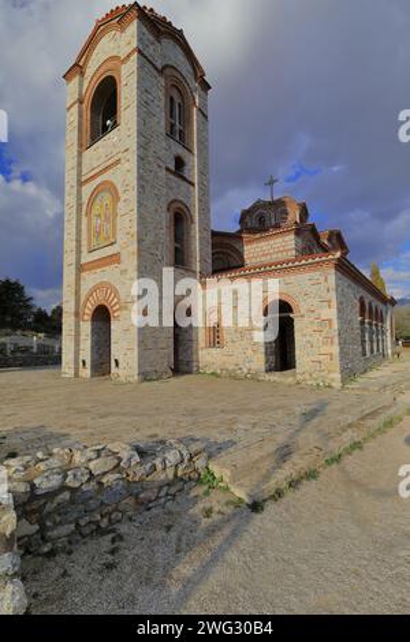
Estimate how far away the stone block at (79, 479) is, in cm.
295.7
